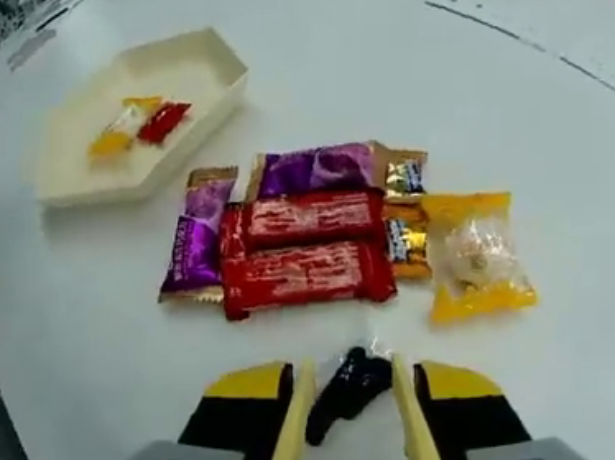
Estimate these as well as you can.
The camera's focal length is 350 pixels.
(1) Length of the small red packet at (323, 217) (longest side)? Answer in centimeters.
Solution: 7.3 centimeters.
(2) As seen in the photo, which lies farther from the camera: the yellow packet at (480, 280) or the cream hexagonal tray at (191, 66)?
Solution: The cream hexagonal tray.
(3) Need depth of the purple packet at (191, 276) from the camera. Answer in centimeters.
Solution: 16.3 centimeters.
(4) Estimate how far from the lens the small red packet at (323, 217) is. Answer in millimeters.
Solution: 180 millimeters.
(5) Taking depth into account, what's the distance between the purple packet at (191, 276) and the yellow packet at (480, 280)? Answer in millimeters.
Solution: 144 millimeters.
